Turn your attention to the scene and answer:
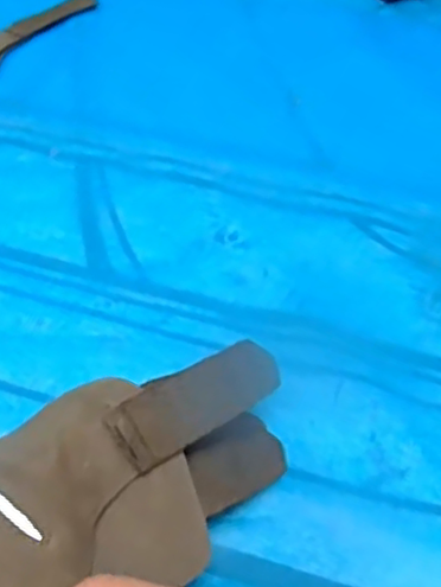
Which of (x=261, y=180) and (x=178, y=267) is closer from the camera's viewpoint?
(x=178, y=267)

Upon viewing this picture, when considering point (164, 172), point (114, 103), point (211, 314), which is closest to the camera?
point (211, 314)

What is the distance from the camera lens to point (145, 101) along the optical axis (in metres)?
0.591

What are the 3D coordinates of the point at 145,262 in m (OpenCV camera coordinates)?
(-0.046, -0.019, 0.467)

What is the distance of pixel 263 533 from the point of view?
342 millimetres

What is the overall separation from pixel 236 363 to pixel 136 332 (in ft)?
0.388

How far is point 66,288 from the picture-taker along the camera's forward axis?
44.8cm

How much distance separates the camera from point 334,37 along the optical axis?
674 millimetres

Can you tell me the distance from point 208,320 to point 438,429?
0.450 feet

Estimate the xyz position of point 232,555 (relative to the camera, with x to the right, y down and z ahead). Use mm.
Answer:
(5, 115, 334)

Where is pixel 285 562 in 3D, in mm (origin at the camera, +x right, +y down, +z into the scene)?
(28, 118, 333)

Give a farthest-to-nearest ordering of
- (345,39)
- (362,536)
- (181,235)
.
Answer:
(345,39) → (181,235) → (362,536)

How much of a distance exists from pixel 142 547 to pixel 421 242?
0.942ft

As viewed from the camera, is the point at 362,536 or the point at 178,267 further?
the point at 178,267

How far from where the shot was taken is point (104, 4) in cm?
70.5

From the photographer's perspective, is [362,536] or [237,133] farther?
[237,133]

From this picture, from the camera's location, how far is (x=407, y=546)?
335 mm

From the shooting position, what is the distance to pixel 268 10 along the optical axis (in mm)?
712

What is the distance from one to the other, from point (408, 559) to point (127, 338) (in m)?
0.186

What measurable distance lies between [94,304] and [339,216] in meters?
0.168

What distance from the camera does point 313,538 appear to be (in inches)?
13.41

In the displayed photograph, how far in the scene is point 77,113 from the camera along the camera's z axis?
0.580 meters

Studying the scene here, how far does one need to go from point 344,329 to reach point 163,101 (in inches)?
10.19
